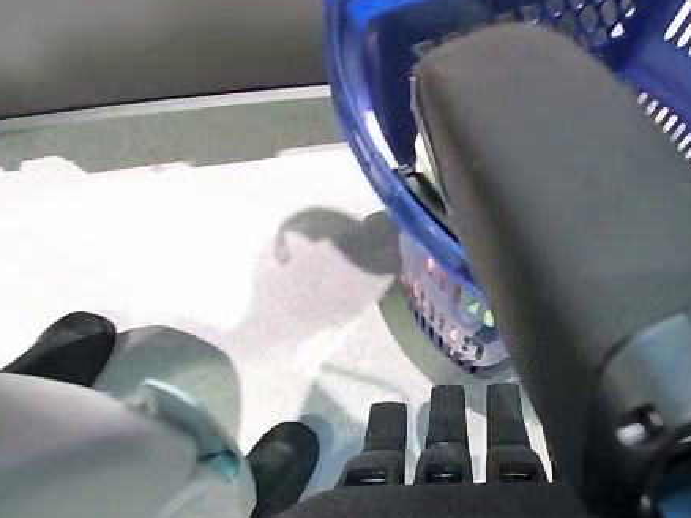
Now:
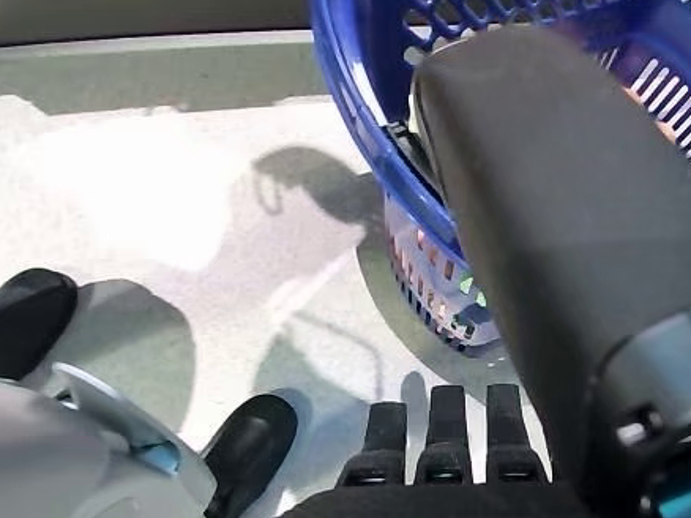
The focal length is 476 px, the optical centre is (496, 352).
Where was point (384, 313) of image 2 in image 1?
[399, 340]
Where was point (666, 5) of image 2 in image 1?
[651, 43]
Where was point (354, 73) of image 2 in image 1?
[366, 121]
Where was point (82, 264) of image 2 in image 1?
[121, 308]
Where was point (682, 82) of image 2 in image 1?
[672, 112]
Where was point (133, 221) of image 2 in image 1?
[166, 266]
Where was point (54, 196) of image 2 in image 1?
[94, 246]
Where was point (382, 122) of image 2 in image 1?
[393, 165]
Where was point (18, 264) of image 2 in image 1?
[62, 309]
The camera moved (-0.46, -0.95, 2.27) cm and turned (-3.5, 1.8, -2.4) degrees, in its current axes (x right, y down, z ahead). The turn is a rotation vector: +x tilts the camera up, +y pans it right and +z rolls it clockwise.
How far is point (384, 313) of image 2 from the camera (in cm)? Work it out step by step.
Match in image 1: (399, 340)
Lens distortion: small
With the camera's turn undone = (399, 340) rotated by (3.5, -1.8, 2.4) degrees = (384, 306)
Disparity in y = 306 − 313 = -7 px, too small to triangulate
Depth by eye ≈ 55.1 cm
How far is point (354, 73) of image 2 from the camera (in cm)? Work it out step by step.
Match in image 1: (366, 121)
Lens distortion: small
With the camera's turn undone = (366, 121) rotated by (3.5, -1.8, 2.4) degrees = (356, 76)
Disparity in y = 76 − 73 = 3 px, too small to triangulate
Depth by eye ≈ 25.3 cm
